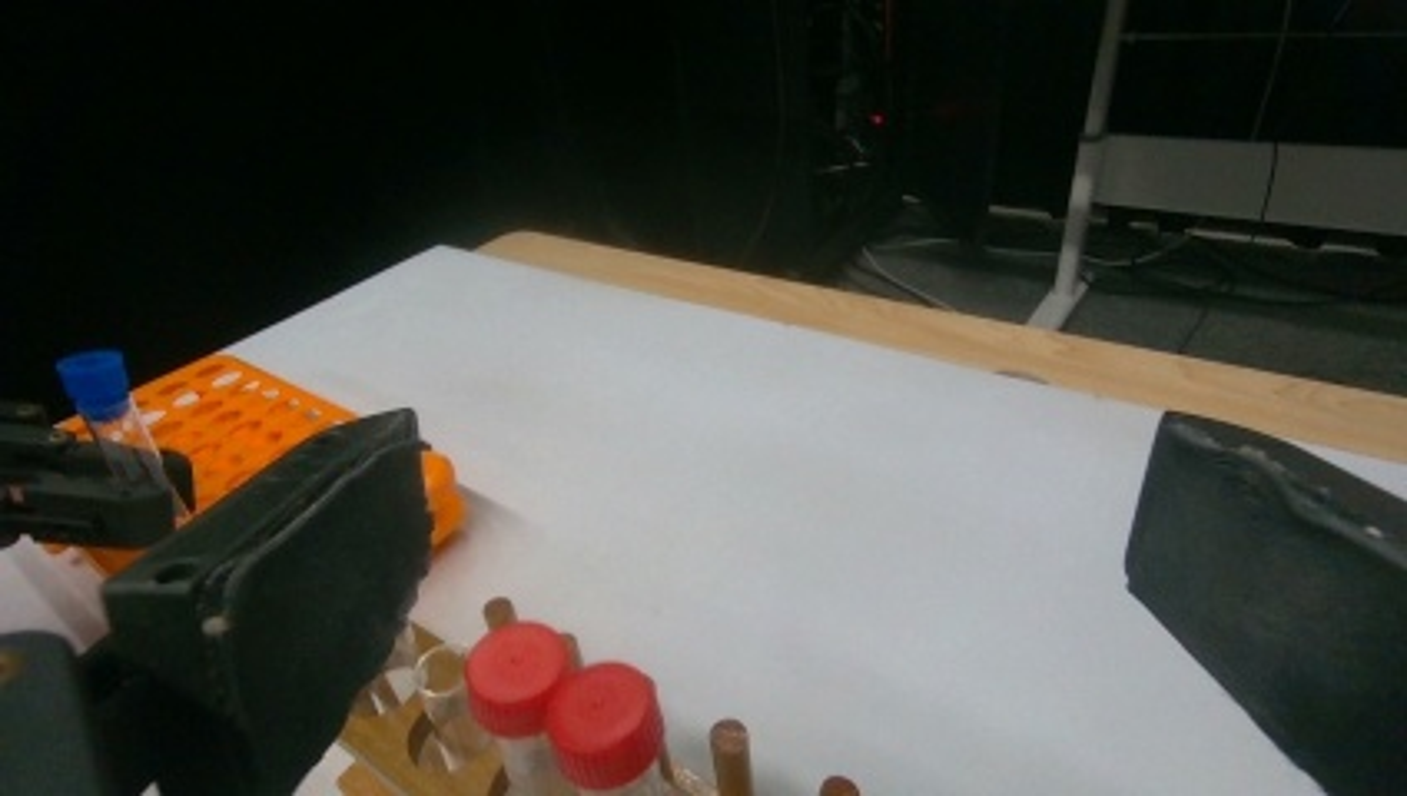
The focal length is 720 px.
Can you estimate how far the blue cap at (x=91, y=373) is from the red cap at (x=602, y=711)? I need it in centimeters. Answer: The vector from the red cap at (x=602, y=711) to the blue cap at (x=91, y=373) has a length of 21 cm.
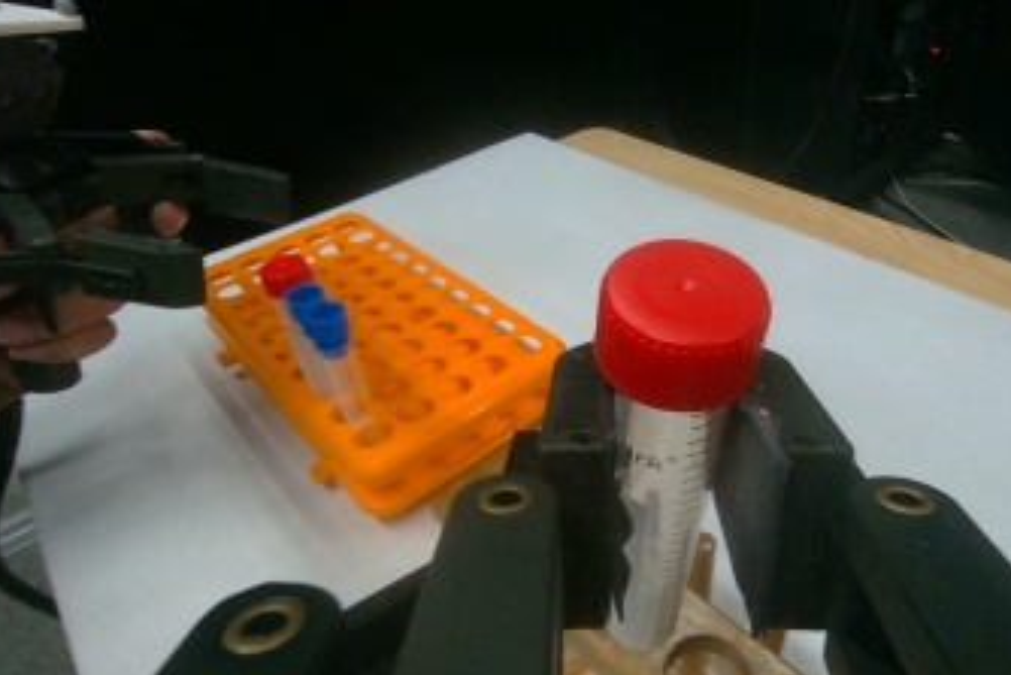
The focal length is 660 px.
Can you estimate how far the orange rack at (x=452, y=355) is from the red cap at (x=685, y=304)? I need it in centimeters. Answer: The vector from the red cap at (x=685, y=304) to the orange rack at (x=452, y=355) has a length of 29 cm.
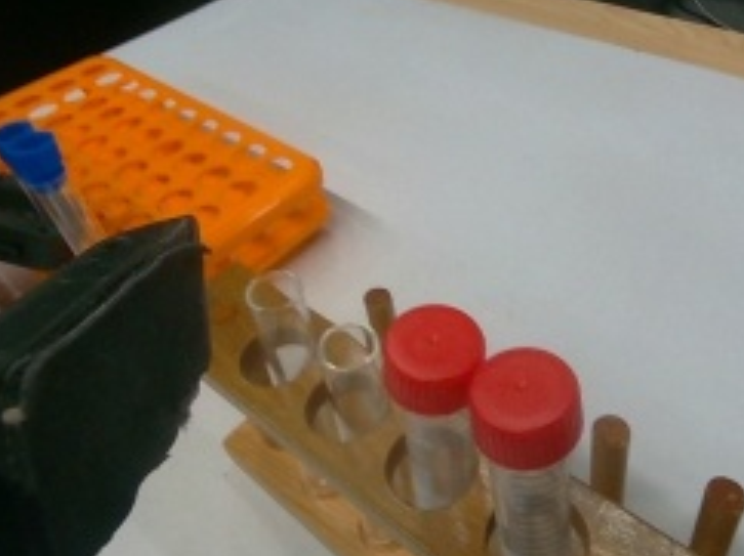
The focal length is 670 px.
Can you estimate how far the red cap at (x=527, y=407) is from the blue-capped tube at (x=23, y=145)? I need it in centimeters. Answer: The vector from the blue-capped tube at (x=23, y=145) to the red cap at (x=527, y=407) has a length of 22 cm.
